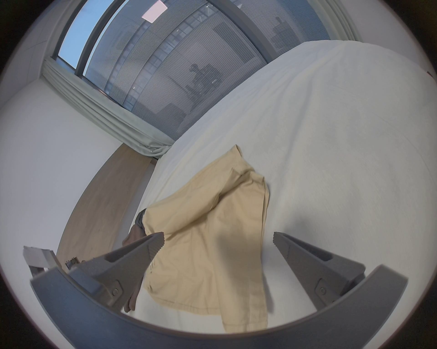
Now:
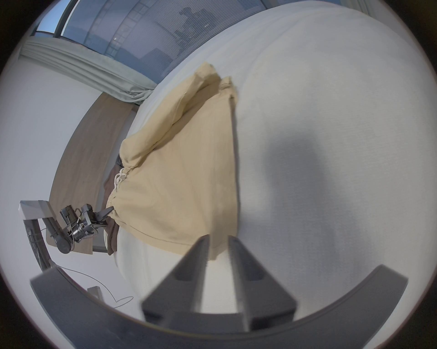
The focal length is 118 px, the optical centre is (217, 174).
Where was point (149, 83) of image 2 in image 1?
[167, 139]
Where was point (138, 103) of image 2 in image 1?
[156, 157]
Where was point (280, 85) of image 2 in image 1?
[320, 203]
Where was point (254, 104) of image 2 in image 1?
[297, 224]
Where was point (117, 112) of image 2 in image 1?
[136, 165]
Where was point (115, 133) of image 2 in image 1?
[134, 186]
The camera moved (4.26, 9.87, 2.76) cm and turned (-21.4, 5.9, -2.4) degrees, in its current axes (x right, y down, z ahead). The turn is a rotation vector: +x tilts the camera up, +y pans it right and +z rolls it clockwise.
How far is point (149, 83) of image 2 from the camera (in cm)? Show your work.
Match in image 1: (167, 139)
Lens distortion: too large to triangulate
Depth: about 89.7 cm
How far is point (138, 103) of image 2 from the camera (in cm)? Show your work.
Match in image 1: (156, 157)
Lens distortion: too large to triangulate
Depth: about 101.9 cm
